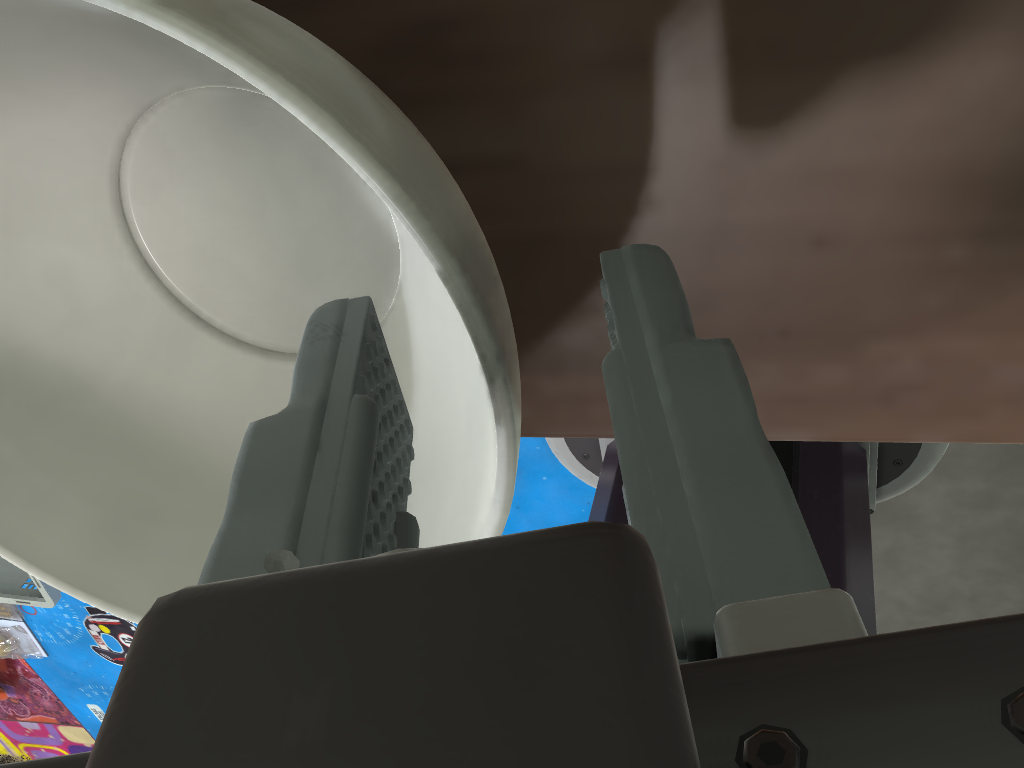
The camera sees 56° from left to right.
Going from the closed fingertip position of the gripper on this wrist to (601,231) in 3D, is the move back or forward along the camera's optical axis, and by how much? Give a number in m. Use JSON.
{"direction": "forward", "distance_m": 0.051}

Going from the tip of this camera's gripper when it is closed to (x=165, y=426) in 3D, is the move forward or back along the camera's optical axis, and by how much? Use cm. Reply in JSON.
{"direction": "forward", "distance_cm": 8.3}

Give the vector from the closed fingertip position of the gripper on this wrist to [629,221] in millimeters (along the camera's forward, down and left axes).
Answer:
(47, -28, -27)

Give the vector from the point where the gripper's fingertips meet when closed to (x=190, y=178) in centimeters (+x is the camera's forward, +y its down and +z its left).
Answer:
(5.9, -4.0, 7.1)

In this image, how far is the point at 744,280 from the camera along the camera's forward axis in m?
0.21

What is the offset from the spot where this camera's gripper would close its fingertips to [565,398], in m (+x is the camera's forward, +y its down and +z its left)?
(0.082, 0.010, -0.015)

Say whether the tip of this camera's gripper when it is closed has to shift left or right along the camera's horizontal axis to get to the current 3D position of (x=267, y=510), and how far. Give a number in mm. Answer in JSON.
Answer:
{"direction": "left", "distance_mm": 27}

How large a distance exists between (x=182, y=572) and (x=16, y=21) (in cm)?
12.4

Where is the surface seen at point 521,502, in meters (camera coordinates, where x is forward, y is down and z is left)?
(1.434, 0.177, -0.014)

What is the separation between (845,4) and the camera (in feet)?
0.56

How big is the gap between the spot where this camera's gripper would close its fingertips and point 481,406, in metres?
0.04

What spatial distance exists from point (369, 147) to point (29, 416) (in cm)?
14.0

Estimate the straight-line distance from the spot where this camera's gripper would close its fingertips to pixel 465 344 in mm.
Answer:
43

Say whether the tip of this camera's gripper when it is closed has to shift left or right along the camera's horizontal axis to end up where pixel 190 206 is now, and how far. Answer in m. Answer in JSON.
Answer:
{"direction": "left", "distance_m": 0.072}

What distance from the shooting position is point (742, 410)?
4.35 inches

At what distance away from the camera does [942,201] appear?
0.612ft

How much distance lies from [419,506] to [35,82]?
11.7 cm

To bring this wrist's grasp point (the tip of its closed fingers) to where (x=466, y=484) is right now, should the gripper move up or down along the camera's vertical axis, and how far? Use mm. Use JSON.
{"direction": "down", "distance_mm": 27}

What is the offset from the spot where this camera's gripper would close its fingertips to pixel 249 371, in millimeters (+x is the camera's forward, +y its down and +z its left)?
(83, 3, 64)

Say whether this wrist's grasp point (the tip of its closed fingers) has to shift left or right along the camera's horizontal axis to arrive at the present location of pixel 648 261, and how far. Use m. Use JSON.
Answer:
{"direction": "right", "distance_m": 0.022}
